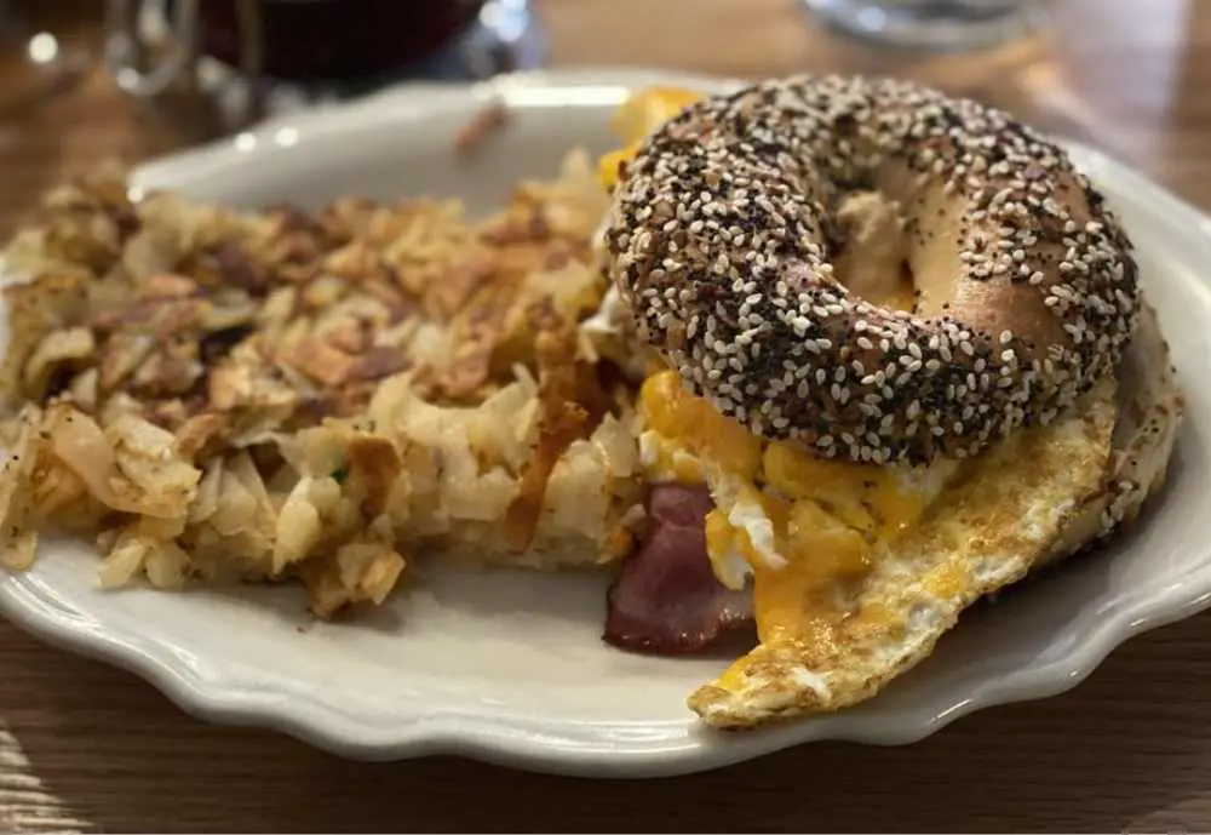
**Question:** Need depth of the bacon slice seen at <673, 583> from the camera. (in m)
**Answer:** 0.416 m

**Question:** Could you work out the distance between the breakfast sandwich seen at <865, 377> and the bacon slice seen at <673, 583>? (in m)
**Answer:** 0.064 m

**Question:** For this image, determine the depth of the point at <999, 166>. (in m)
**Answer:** 0.420 m

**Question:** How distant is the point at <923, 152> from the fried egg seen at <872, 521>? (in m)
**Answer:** 0.089 m

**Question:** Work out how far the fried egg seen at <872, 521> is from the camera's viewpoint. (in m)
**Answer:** 0.391 m

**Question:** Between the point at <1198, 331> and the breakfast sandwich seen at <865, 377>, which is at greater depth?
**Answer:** the point at <1198, 331>

